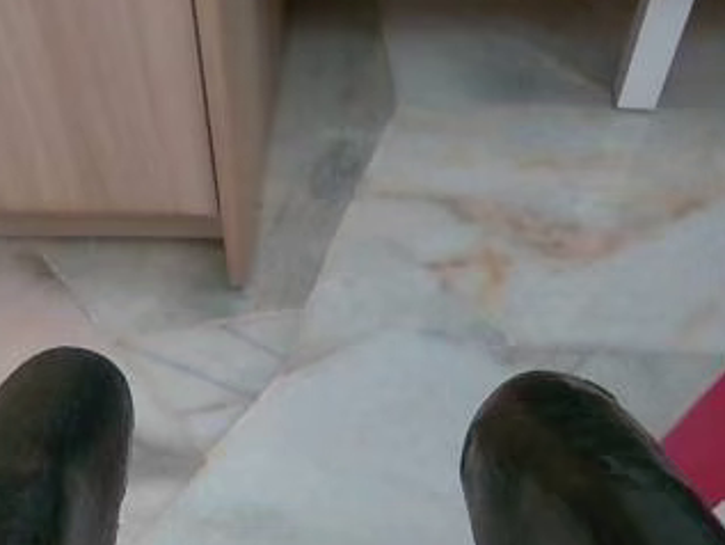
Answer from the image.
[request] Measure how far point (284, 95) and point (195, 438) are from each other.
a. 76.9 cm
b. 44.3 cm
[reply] b
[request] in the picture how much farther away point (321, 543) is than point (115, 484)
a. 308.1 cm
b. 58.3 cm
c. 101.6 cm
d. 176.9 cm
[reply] b
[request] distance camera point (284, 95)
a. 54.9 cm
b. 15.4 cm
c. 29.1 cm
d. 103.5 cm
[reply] d
